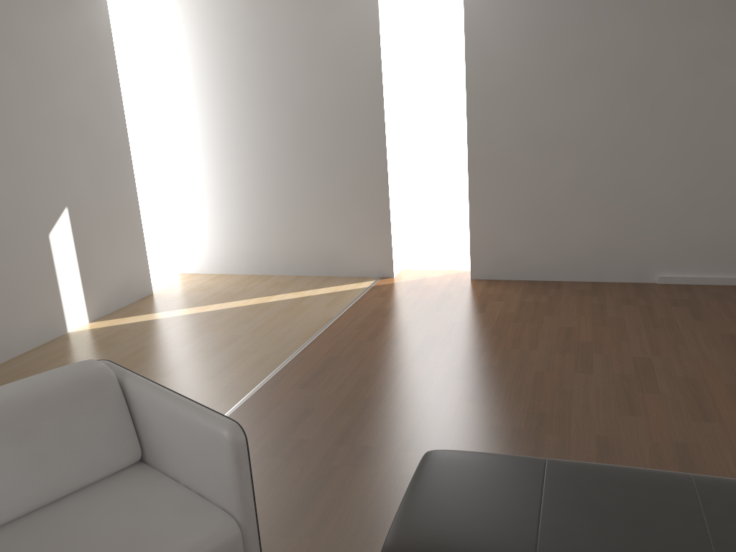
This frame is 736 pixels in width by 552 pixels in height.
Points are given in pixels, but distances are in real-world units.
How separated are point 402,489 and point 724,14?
4.09m

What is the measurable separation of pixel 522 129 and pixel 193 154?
10.1 ft

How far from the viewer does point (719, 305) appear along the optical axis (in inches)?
177

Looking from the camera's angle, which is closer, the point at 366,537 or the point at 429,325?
the point at 366,537

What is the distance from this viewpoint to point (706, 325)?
4.14 meters

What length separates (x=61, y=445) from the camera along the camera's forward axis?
2.04 m

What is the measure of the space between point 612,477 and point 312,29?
459 centimetres

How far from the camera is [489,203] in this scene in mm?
5374

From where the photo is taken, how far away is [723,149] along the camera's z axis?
186 inches

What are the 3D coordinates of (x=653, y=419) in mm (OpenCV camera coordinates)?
(1350, 677, 3011)

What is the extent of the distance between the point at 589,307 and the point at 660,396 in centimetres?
146

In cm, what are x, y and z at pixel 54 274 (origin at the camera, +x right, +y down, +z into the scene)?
(-234, -1, 475)

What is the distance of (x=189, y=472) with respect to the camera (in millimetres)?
2022

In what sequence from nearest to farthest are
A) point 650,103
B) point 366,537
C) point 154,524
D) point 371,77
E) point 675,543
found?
1. point 675,543
2. point 154,524
3. point 366,537
4. point 650,103
5. point 371,77

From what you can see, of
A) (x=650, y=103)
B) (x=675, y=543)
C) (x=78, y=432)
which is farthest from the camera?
(x=650, y=103)

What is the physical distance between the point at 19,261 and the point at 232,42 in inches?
105

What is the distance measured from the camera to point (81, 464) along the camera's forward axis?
2.07 m

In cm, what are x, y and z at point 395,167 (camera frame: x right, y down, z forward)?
(25, -98, 580)

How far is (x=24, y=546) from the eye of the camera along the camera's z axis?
181 centimetres

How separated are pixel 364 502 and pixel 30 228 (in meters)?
3.35

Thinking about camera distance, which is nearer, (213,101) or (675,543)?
(675,543)

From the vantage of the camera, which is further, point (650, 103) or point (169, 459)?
point (650, 103)

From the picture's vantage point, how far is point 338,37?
17.7 ft
